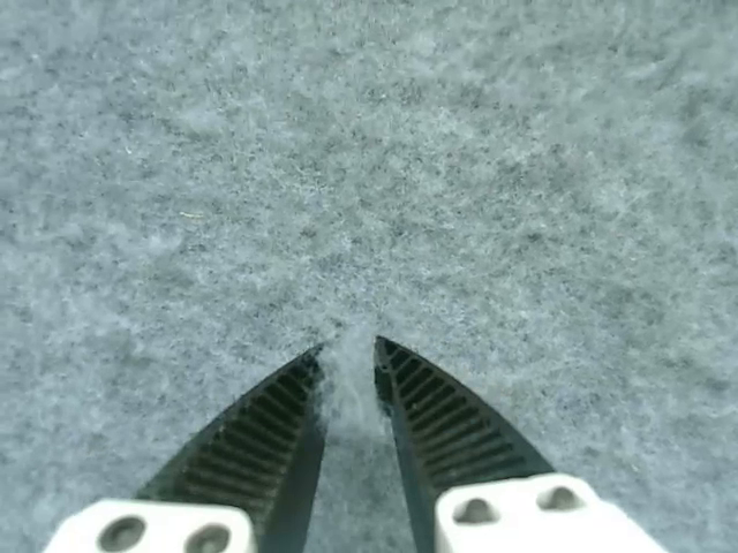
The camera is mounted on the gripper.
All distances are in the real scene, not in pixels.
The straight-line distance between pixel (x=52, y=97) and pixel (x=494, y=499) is 154 mm.
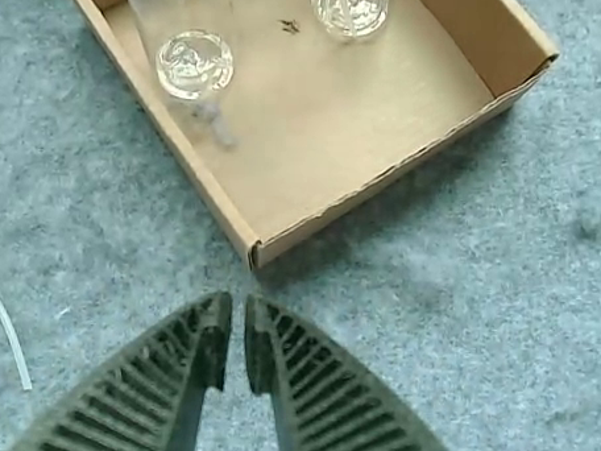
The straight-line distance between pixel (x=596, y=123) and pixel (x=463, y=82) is 64 mm.
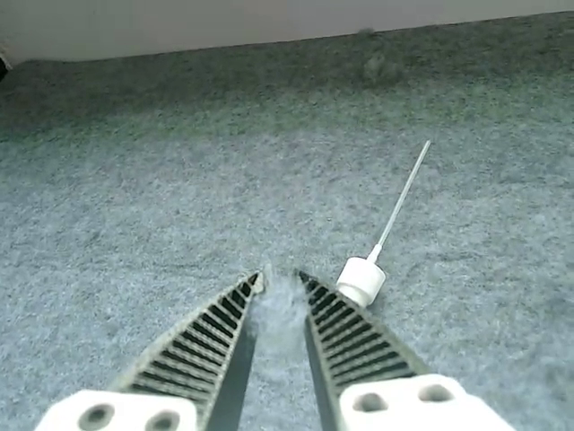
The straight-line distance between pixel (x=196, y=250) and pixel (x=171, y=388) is 202 mm.
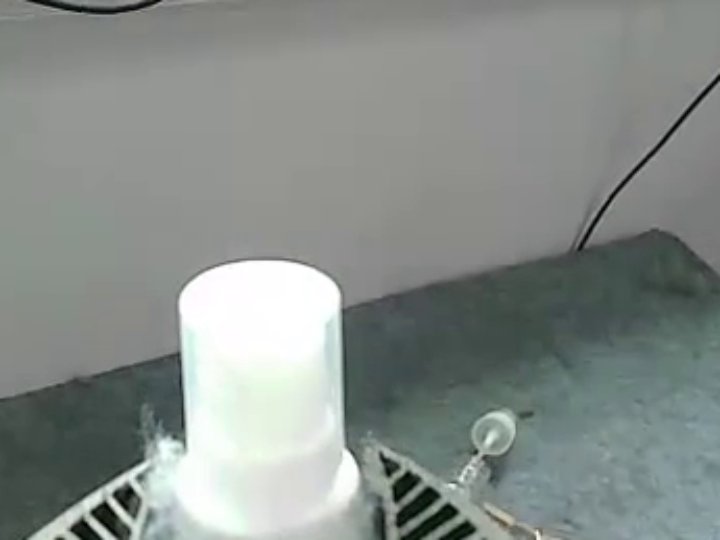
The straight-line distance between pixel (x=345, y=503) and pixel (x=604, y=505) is 464 mm.
